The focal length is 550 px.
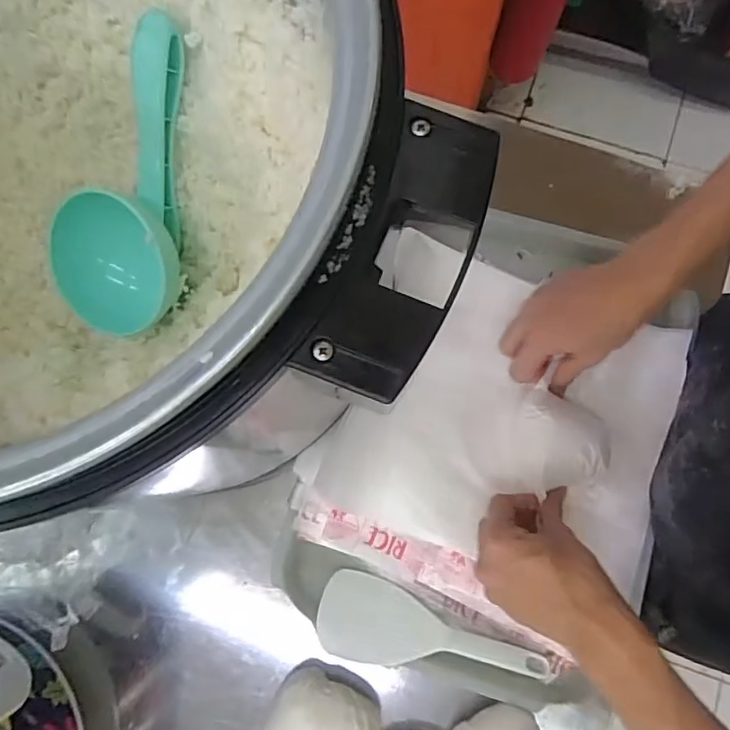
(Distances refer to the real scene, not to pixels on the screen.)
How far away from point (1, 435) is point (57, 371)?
0.048 meters

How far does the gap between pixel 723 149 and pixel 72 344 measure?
1.615 meters

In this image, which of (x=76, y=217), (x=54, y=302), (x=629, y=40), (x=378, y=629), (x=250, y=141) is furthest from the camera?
(x=629, y=40)

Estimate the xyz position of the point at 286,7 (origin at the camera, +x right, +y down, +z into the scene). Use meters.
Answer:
(-0.044, -0.201, 0.302)

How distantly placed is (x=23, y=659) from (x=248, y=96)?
456 mm

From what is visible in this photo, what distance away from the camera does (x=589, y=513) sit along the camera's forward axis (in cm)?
47.6

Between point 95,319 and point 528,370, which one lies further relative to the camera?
point 528,370

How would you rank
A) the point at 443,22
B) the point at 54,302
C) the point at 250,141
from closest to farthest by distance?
the point at 250,141, the point at 54,302, the point at 443,22

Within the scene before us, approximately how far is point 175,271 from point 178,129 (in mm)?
95

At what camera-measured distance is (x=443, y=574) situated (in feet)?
1.573

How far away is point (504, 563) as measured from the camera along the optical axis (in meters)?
0.407

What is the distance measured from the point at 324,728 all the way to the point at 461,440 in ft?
0.831

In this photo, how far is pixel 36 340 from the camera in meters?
0.380

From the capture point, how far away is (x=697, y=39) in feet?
4.361

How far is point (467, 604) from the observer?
1.569 ft

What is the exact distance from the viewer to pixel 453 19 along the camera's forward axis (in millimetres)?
1191

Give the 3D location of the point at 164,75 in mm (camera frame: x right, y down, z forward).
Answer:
(-129, -186, 347)

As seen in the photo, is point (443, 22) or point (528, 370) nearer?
point (528, 370)

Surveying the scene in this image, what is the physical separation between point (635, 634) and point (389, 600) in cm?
19.5

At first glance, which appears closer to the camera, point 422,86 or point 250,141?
point 250,141

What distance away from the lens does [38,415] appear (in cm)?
31.7

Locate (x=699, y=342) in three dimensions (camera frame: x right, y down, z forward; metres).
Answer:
(0.285, -0.019, 0.465)

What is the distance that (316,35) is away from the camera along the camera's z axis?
0.293 m
